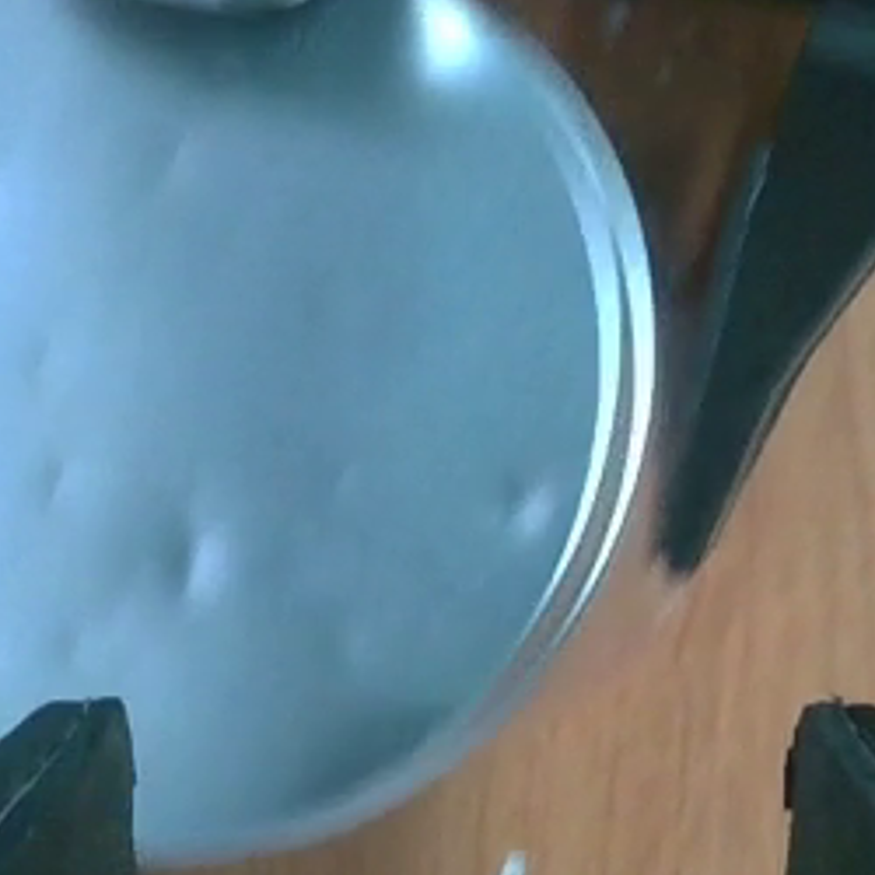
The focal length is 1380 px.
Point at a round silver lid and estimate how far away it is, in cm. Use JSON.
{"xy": [208, 358], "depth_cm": 11.8}
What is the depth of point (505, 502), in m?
0.109
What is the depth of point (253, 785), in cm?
11.2
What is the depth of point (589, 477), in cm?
10.8
